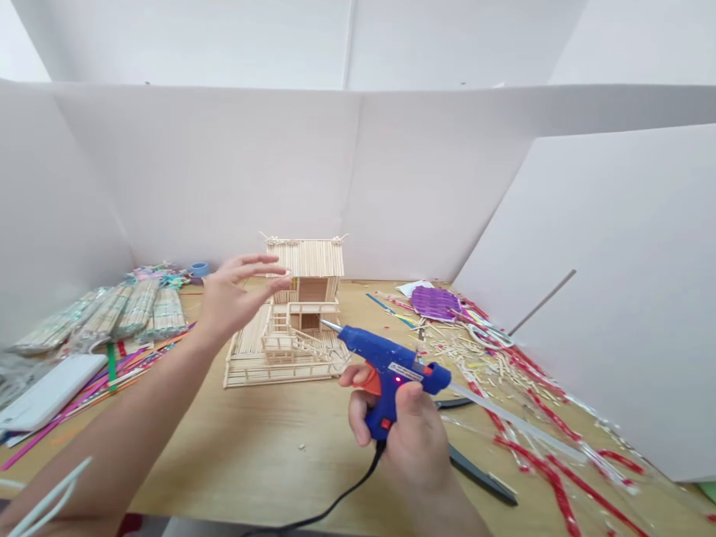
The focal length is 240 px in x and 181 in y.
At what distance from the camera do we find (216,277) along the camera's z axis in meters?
0.231

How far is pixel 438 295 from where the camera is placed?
769 mm

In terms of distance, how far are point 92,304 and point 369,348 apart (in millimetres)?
694

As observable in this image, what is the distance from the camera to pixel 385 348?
0.222m

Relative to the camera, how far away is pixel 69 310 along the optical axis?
1.479 feet

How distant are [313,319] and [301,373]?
175 millimetres

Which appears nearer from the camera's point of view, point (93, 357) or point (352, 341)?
point (352, 341)

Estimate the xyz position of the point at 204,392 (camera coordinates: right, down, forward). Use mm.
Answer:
(-268, 289, 380)

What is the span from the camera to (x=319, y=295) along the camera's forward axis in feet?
1.948

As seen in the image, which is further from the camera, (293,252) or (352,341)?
(293,252)

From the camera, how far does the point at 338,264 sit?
47.5cm

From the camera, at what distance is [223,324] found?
0.749ft

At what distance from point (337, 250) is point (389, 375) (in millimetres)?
321

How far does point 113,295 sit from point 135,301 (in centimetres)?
5.3

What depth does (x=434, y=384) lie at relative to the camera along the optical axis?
0.706 feet

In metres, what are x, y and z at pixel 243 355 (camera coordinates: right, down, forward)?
(-0.236, 0.238, 0.465)

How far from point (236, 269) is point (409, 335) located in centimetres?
48.5

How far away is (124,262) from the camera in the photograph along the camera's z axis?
64.3cm

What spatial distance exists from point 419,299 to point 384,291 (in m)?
0.102

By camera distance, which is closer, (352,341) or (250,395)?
(352,341)

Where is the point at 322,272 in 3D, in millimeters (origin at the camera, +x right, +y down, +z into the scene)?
(-71, 10, 466)
